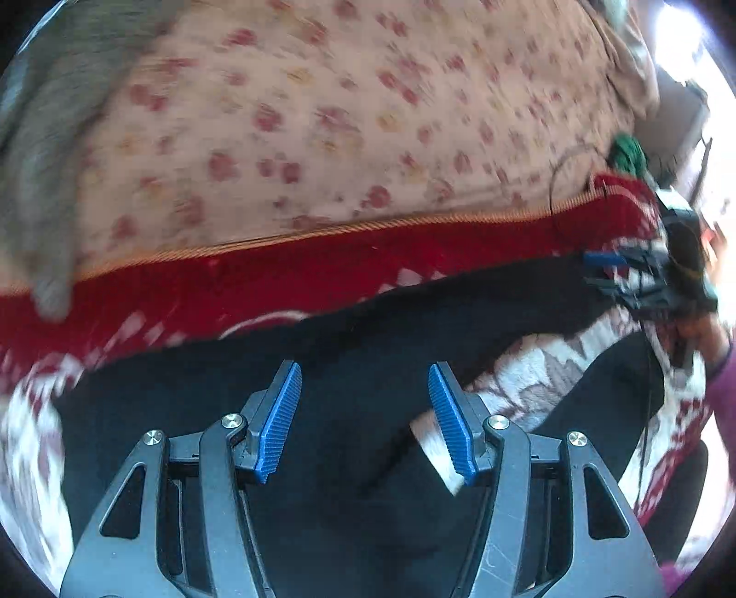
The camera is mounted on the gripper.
[request] Given the spot at pixel (321, 190) and the spot at pixel (248, 159), return the one farther from the camera.
[reply] The spot at pixel (321, 190) is the farther one.
[request] Could you estimate how far the spot at pixel (411, 67) is from the camera in millimetres?
[reply] Roughly 240 millimeters.
[request] Find the distance between the spot at pixel (557, 262) and the camera. In millimetres, please.
[reply] Approximately 333 millimeters.
